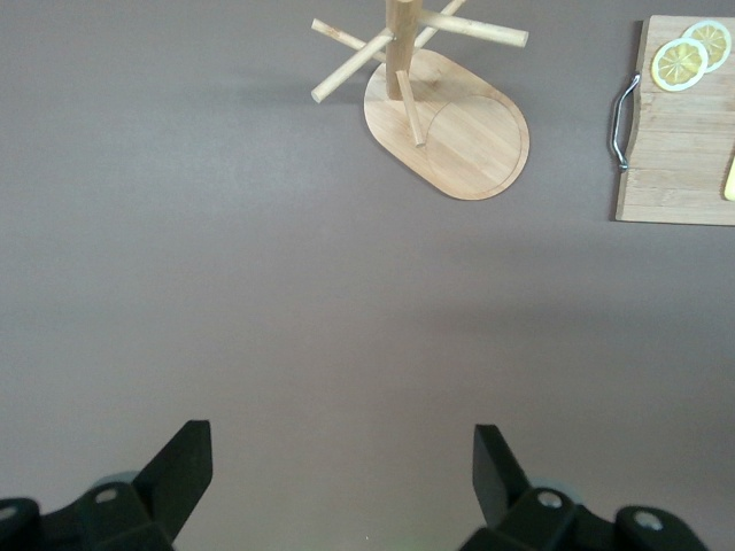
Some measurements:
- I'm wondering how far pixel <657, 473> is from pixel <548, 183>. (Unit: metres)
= 0.45
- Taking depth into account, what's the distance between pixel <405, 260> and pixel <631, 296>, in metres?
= 0.31
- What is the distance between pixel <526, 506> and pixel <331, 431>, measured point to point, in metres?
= 0.57
